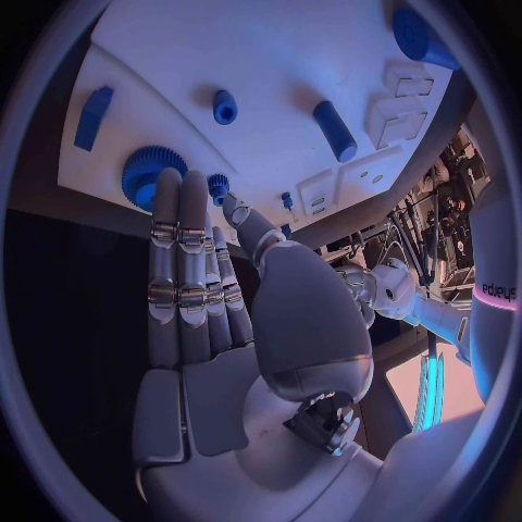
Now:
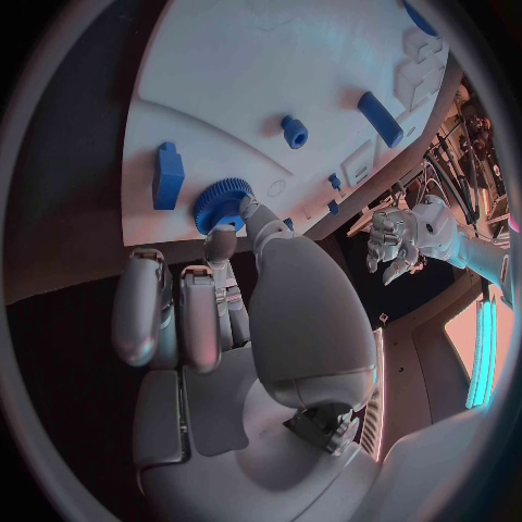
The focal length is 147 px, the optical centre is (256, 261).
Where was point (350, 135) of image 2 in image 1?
[305, 147]
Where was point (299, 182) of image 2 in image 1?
[245, 185]
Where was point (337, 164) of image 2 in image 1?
[293, 184]
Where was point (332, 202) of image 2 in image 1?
[285, 226]
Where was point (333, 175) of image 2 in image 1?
[286, 194]
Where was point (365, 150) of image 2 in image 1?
[324, 178]
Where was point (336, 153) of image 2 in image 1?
[290, 168]
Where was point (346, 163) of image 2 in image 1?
[302, 186]
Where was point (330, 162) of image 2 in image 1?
[282, 176]
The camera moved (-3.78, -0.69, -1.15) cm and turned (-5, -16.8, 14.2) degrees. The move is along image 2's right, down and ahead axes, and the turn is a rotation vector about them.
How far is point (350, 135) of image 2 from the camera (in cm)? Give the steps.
In image 1: (305, 147)
Lens distortion: too large to triangulate
Depth by eye: about 10.1 cm
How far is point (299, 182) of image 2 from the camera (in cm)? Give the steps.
In image 1: (245, 185)
Lens distortion: too large to triangulate
Depth by eye: about 16.2 cm
